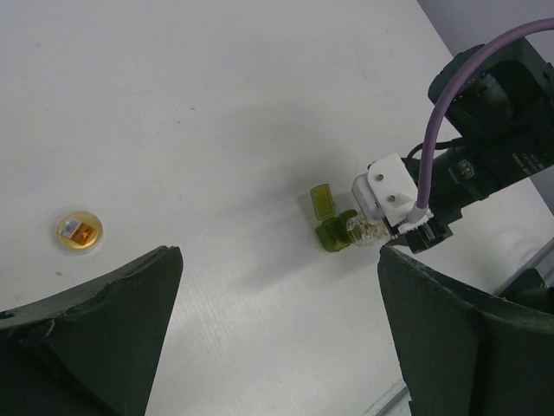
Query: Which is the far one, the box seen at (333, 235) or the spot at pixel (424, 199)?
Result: the box seen at (333, 235)
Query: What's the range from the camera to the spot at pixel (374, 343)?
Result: ~41.2 cm
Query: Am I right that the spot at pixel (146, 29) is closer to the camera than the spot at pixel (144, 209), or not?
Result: no
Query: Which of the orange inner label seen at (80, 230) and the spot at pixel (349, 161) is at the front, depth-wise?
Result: the orange inner label seen at (80, 230)
